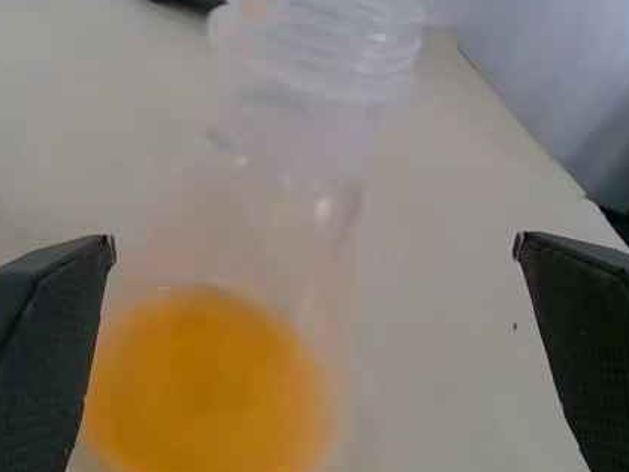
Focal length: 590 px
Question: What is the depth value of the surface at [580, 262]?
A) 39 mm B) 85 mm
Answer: B

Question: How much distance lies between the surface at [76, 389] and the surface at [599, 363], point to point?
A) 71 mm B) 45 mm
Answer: A

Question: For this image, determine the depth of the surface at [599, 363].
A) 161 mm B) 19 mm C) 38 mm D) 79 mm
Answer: D

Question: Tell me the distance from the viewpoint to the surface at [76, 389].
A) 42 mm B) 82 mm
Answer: B

